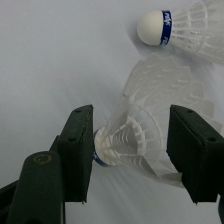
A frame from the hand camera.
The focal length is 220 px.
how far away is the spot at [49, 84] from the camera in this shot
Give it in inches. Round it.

6 inches

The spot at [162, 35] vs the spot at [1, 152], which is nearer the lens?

the spot at [1, 152]

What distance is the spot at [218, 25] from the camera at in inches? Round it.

6 inches

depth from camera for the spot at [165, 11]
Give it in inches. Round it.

6 inches

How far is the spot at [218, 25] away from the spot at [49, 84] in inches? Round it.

5 inches

